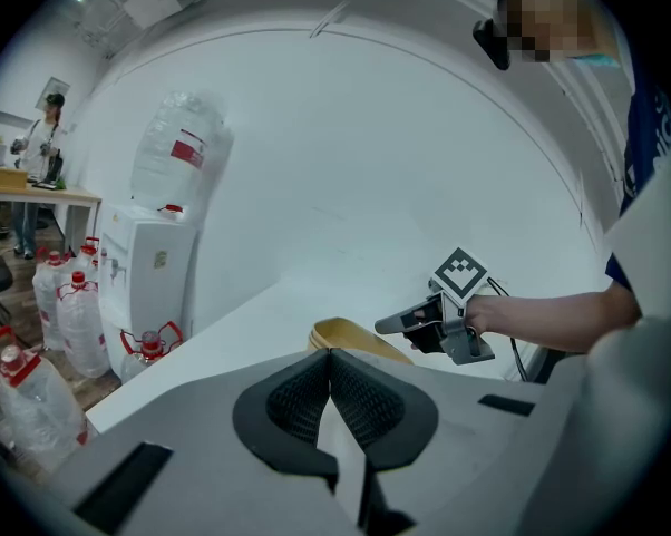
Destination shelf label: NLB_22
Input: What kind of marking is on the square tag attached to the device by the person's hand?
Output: It has a black-and-white checkered pattern, like a square marker code.
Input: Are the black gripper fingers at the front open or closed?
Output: Closed, with the tips touching
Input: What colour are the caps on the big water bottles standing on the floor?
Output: Red
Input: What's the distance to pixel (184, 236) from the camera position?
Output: 53.8 centimetres
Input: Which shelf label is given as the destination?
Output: NLB_22
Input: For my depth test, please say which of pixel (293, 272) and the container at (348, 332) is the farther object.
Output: Pixel (293, 272)
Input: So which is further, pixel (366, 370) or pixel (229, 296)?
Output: Pixel (229, 296)
